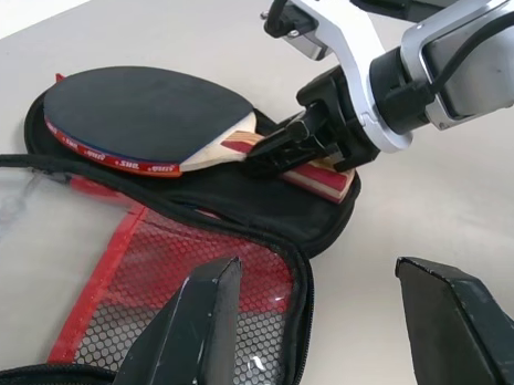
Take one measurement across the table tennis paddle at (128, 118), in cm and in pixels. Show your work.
Actual size ≈ 15.9 cm
Endpoints: (44, 108), (257, 135)
Apparent size = √((257 − 44)² + (135 − 108)²) = 215 px
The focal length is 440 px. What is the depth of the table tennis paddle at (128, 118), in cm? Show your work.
Depth = focal length × actual size ÷ apparent size = 440 × 15.9 ÷ 215 = 32.5 cm
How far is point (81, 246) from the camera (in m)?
0.268
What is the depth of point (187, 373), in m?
0.062
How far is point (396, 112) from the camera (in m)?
0.250
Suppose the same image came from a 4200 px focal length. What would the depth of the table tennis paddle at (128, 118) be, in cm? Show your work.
Depth = focal length × actual size ÷ apparent size = 4200 × 15.9 ÷ 215 = 310.6 cm
